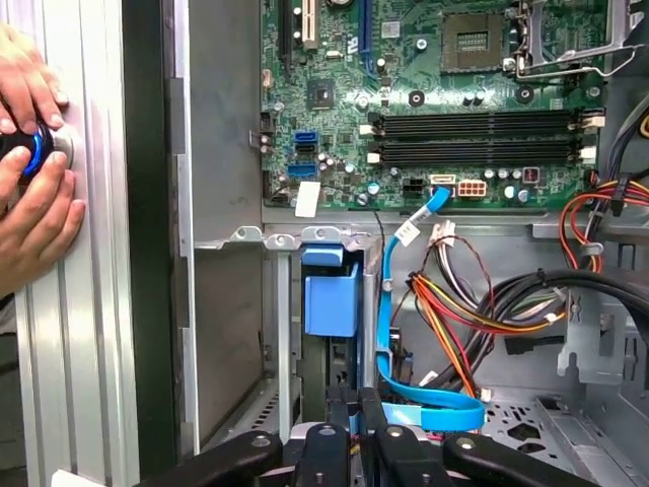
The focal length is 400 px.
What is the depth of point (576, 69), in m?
0.262
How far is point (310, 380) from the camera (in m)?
0.183
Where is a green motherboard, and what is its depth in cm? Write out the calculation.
Position in the image: (395, 100)
Edge pixels: (262, 105), (601, 105)
Size in pixels = 601 - 262 = 339 px
True size ~ 24.1 cm
Distance from the camera = focal length * true size / size in pixels = 400 * 24.1 / 339 = 28.4 cm
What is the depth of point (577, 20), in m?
0.267
